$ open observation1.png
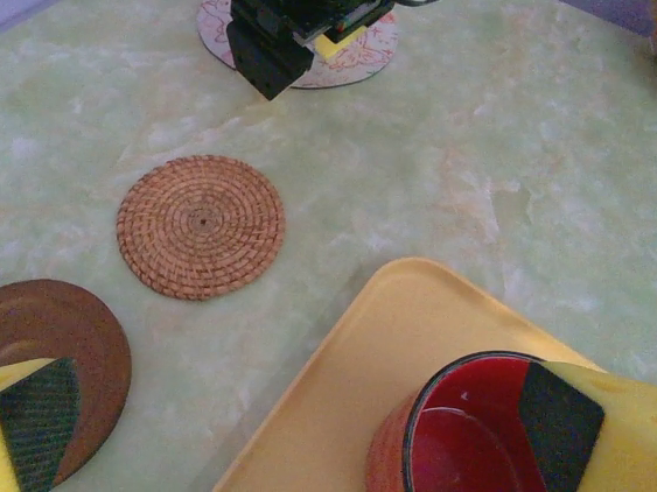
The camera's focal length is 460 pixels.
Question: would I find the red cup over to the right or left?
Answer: right

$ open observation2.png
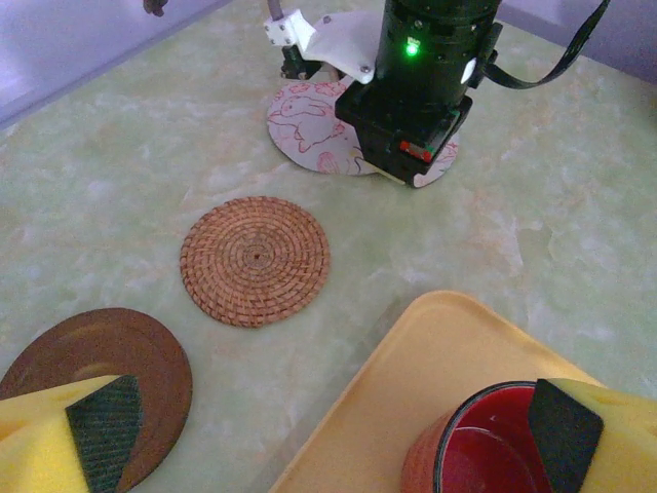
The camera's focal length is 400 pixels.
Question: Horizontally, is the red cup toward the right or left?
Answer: right

